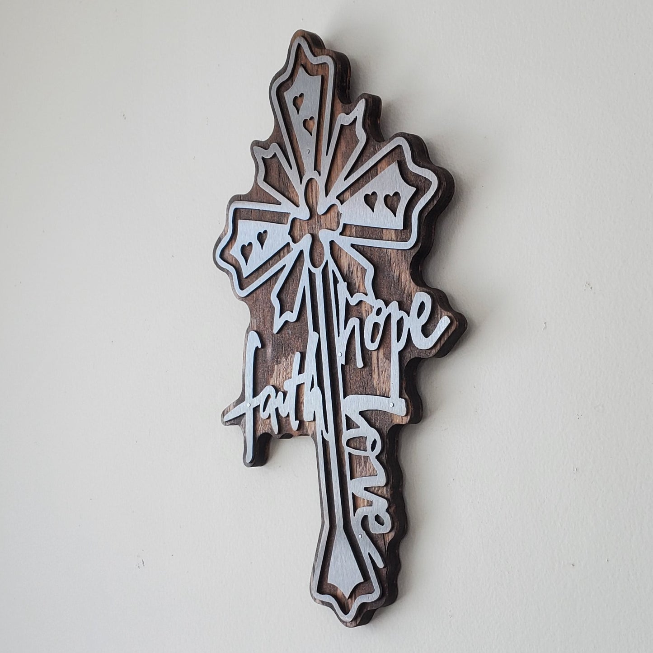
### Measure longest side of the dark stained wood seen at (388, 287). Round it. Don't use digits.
Thirty-seven centimetres

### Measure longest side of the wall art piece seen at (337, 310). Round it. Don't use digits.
Forty centimetres

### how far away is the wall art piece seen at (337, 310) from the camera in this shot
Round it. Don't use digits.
Seventy-seven centimetres

